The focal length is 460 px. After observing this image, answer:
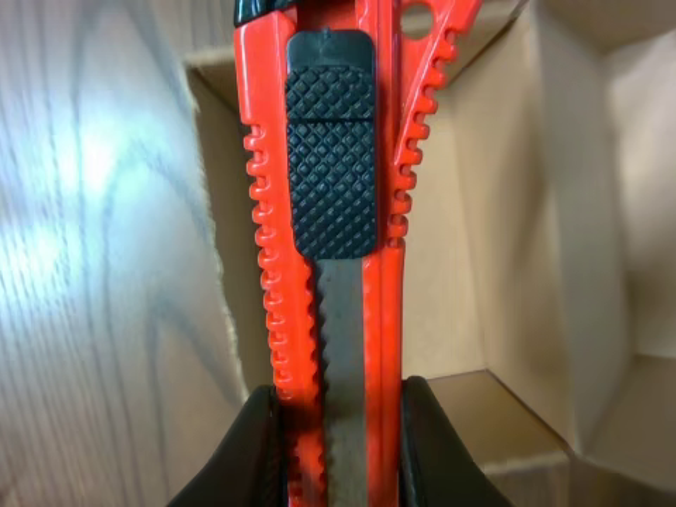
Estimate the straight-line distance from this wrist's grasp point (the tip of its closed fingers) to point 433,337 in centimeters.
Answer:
21.0

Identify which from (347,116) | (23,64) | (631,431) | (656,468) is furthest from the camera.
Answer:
(23,64)

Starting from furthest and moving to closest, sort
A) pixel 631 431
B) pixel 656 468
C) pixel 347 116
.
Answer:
pixel 631 431
pixel 656 468
pixel 347 116

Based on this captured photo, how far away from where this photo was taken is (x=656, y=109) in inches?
10.23

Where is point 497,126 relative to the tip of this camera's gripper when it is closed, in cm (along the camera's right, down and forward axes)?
(7.9, -9.8, 13.1)

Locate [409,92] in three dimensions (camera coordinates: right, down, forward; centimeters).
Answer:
(1.0, -2.4, 6.7)

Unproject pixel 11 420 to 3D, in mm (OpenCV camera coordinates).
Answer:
(-208, 107, 293)

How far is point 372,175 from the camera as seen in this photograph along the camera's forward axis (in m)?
0.065

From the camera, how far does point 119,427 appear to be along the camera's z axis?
296 millimetres

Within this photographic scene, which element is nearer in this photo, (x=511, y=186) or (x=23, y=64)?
(x=511, y=186)

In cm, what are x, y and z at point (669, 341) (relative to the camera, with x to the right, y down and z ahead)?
(22.1, 5.9, 29.9)

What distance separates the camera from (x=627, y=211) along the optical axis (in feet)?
0.932

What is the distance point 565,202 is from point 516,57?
68 millimetres

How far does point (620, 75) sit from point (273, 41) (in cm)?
28.5

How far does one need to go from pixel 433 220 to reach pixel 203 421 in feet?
0.644

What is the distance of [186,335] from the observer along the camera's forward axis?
0.954 feet

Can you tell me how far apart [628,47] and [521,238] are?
166 mm

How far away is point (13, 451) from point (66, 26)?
26.8cm

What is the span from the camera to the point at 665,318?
0.297 metres

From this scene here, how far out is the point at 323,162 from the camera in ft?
0.212

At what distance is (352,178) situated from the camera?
6.5 cm

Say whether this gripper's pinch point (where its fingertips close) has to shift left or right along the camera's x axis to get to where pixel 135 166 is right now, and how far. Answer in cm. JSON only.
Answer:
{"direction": "left", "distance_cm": 12.5}

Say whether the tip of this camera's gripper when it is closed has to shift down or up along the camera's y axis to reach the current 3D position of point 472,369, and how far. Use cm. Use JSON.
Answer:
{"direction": "down", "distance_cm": 4.2}

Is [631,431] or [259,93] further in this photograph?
[631,431]

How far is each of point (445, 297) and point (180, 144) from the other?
0.626 ft

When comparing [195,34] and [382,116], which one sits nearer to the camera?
[382,116]

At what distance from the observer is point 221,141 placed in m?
0.203
